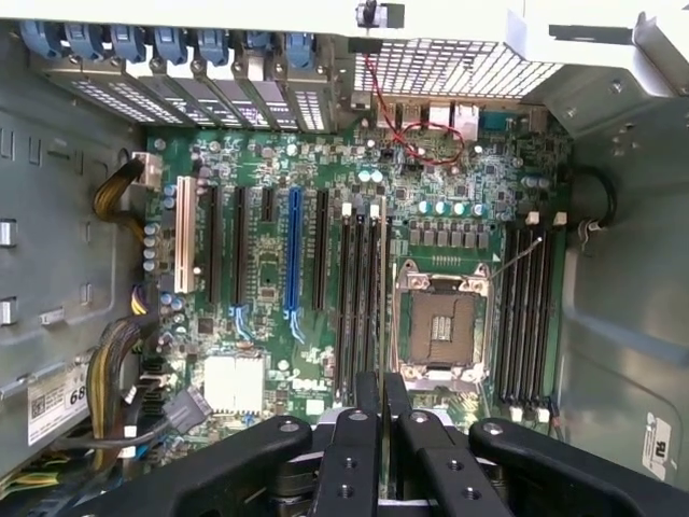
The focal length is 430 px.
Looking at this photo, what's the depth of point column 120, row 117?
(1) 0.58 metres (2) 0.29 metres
(2) 0.29 metres

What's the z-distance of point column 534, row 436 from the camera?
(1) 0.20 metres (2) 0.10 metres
(2) 0.10 metres

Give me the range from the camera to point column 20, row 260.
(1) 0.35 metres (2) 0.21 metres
(2) 0.21 metres

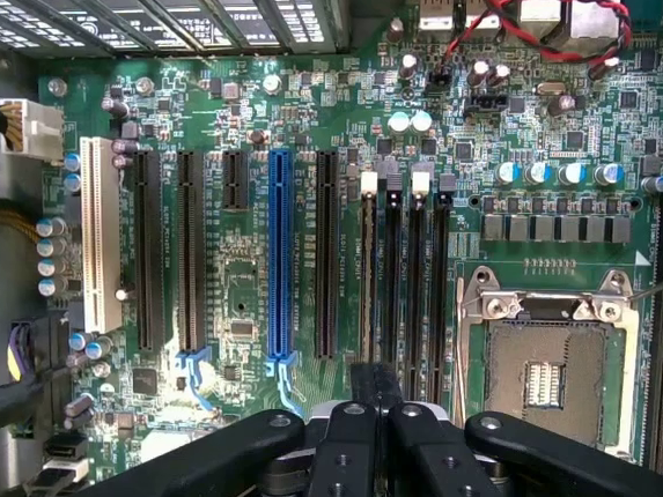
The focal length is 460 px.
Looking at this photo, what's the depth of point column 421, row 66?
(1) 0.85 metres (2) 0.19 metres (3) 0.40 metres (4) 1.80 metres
(2) 0.19 metres

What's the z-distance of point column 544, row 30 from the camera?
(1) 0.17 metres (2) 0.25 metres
(1) 0.17 metres

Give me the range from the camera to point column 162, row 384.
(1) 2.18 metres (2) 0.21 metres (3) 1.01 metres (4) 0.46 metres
(2) 0.21 metres

